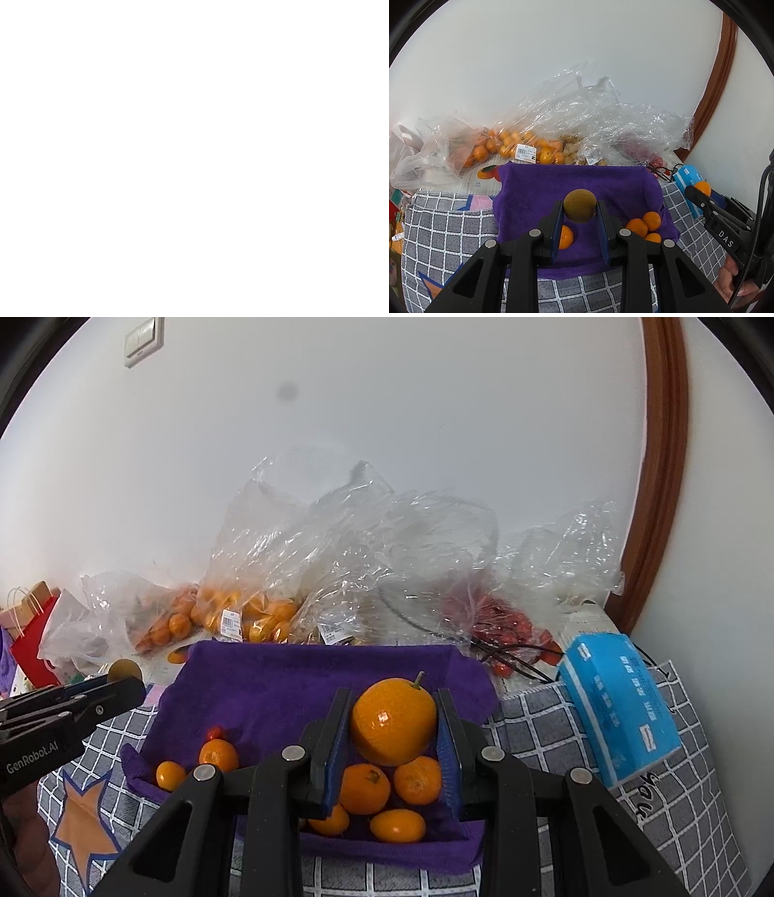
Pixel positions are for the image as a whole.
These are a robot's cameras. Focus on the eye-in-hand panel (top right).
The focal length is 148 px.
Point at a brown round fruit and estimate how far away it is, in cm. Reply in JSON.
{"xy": [580, 205], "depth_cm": 11.0}
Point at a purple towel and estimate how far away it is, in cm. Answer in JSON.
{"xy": [606, 183], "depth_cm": 34.2}
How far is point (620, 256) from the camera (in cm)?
6.4
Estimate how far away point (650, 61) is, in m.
0.304
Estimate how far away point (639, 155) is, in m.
0.361
